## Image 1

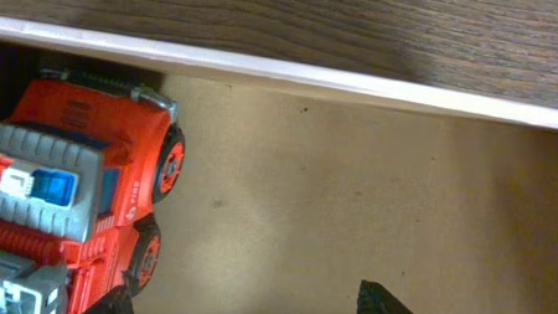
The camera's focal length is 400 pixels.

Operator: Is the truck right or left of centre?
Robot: Left.
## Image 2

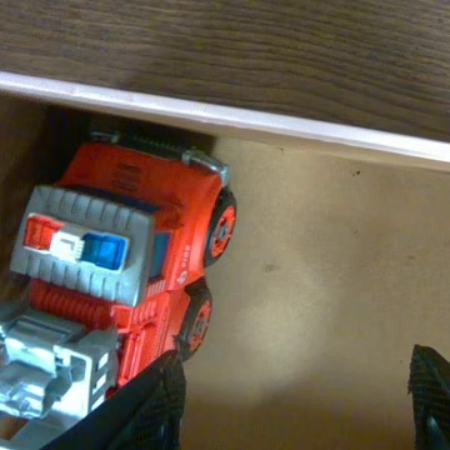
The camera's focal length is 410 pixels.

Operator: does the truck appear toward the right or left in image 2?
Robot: Left.
